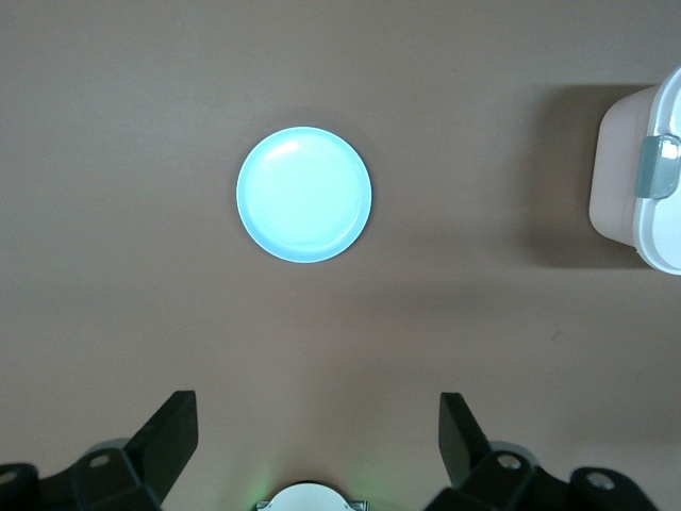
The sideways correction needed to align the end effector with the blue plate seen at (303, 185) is 1.8 inches left.
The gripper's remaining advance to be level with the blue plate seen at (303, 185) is 16.8 inches.
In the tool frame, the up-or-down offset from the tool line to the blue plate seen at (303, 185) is 5.1 inches up.
